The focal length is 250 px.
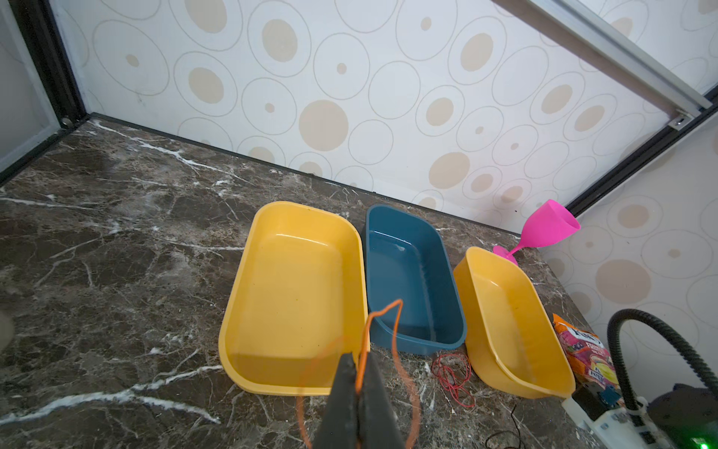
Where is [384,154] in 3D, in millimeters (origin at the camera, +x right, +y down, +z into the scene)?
(70, -155, 599)

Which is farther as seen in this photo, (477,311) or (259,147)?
(259,147)

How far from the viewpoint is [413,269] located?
1.640 feet

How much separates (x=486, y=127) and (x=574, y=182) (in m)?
0.36

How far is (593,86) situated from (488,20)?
28.9 cm

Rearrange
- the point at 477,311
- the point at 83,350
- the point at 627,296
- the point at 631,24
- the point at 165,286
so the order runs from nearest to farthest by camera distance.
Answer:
the point at 83,350 → the point at 165,286 → the point at 477,311 → the point at 631,24 → the point at 627,296

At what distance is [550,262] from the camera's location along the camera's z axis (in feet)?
2.62

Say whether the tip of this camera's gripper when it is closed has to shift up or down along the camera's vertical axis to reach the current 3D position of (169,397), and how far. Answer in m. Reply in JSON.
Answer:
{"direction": "down", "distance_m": 0.113}

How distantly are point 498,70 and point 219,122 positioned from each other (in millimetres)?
560

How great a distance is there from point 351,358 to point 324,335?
28.2cm

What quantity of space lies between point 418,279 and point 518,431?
25.3 centimetres

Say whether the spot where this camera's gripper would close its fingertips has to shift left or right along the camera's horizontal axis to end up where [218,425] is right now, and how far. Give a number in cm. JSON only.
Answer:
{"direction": "left", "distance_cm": 13.9}

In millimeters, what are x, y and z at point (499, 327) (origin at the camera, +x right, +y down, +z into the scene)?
(282, 188, 493)

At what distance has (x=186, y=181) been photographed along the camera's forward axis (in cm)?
42.8

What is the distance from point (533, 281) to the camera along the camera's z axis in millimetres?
649

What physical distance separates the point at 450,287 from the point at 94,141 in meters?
0.62

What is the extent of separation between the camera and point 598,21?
411 mm

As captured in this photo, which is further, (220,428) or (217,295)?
(217,295)

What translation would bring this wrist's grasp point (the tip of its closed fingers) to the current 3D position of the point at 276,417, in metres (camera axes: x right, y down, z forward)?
(-0.086, 0.147, 0.182)

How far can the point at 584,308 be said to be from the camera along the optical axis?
695 mm

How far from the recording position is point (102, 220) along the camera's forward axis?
335 millimetres

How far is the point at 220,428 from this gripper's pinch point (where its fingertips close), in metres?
0.25

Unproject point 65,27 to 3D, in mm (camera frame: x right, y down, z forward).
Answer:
(-446, -284, 386)

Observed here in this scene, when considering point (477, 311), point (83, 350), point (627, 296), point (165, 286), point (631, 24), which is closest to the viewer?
point (83, 350)

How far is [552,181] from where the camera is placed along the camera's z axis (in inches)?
27.44

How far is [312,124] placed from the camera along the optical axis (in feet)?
1.75
